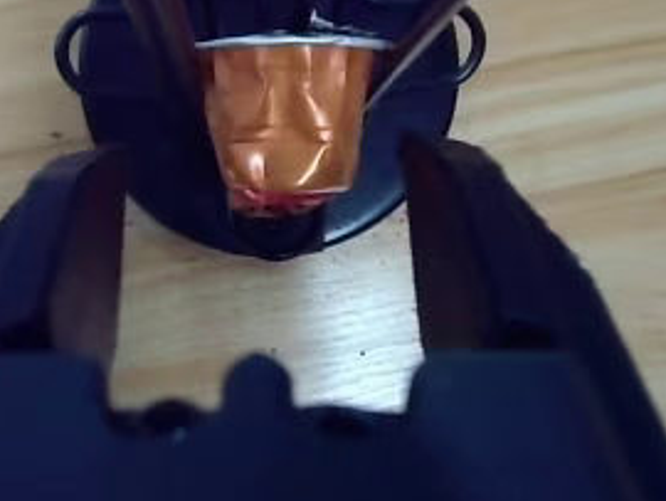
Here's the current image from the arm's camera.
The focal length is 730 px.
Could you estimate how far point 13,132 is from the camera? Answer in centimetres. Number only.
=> 20.5
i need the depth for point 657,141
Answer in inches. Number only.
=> 9.0
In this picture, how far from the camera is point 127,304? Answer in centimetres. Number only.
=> 20.9
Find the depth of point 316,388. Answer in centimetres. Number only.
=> 21.7
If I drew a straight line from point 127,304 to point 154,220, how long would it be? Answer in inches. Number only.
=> 1.0
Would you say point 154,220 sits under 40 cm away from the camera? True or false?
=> True.
